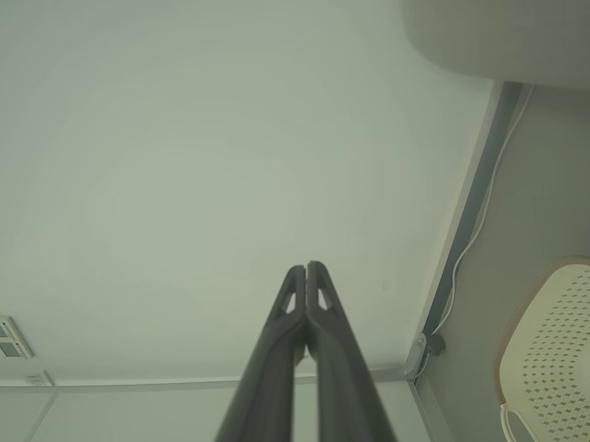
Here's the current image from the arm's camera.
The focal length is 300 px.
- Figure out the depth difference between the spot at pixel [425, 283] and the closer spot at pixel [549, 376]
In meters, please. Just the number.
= 0.410
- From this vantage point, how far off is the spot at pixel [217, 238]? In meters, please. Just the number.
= 0.749
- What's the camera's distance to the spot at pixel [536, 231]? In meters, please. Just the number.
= 0.578
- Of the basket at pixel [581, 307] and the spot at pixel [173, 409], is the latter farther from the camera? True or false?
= True
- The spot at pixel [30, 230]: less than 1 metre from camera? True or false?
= True
